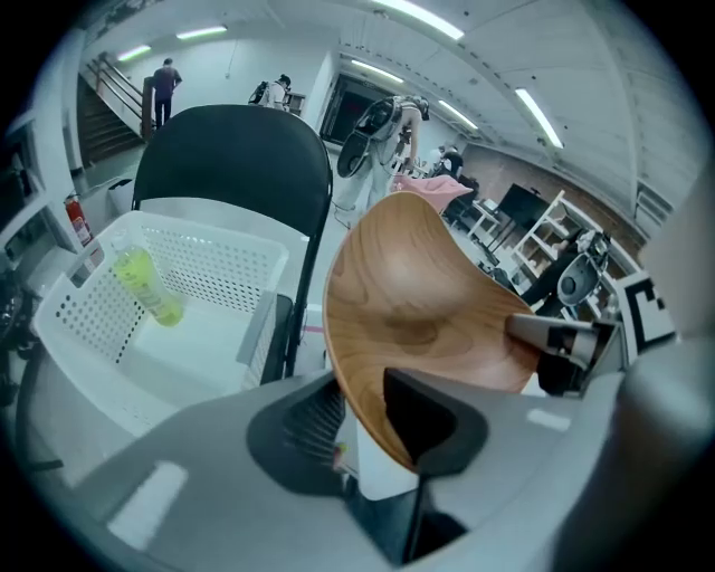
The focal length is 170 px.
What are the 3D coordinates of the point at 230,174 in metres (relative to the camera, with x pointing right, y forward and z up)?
(-0.225, 0.212, 0.190)

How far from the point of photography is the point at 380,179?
1490 millimetres

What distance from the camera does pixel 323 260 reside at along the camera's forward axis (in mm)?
1159

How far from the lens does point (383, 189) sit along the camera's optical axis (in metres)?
1.570

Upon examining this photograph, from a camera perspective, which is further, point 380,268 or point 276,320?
point 276,320

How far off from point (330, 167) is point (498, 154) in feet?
20.100

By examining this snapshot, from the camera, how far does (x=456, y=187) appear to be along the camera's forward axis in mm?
1526

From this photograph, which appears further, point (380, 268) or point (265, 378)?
point (265, 378)

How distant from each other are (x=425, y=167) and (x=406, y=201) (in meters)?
3.436

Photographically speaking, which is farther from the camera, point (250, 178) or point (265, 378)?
point (265, 378)

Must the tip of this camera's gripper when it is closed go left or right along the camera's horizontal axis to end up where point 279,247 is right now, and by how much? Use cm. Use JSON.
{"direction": "left", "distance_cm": 12.2}

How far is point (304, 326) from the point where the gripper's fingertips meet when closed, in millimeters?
762

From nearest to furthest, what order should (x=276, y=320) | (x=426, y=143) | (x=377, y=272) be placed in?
1. (x=377, y=272)
2. (x=276, y=320)
3. (x=426, y=143)

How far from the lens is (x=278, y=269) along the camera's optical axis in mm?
190

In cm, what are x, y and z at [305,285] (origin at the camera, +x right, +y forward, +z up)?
(-10.4, 29.6, 0.1)

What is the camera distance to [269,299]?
0.161m

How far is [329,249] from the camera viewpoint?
1269 mm

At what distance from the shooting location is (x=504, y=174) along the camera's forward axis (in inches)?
125.10

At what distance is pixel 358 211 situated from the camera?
1.940 m

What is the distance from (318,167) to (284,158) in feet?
0.197

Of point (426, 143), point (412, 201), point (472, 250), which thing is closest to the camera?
point (412, 201)

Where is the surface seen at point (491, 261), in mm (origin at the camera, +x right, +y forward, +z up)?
(2705, 3052, 510)

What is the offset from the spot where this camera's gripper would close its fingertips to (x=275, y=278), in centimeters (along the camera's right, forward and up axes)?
(-10.8, 7.0, 6.2)

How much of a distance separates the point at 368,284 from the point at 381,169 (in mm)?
1697

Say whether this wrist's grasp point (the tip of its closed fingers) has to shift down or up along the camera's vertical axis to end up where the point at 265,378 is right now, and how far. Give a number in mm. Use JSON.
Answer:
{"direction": "down", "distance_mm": 123}

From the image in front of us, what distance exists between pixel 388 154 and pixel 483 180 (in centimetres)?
454.1

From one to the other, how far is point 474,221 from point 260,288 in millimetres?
5016
